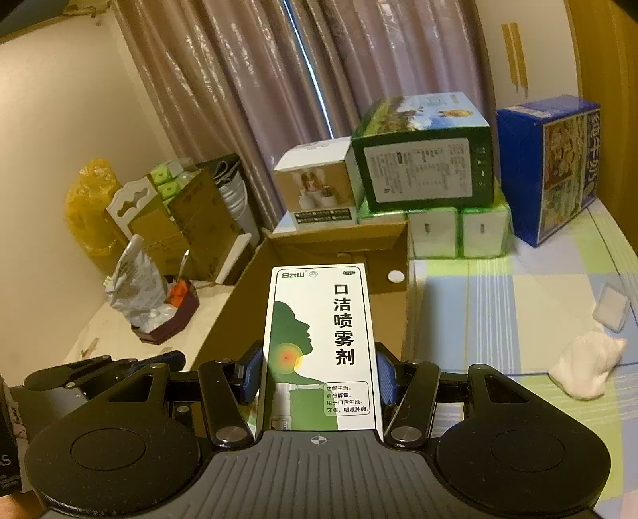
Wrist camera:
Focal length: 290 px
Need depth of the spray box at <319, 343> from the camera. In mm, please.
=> About 131 mm from the camera.
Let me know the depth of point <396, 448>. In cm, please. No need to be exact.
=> Estimated at 5 cm.
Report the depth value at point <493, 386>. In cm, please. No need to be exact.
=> Estimated at 7 cm.
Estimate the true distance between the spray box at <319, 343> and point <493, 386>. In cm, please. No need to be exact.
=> Best guess: 8 cm.
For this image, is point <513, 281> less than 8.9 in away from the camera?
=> nope
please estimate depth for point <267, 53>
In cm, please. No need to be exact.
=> Depth: 115 cm.
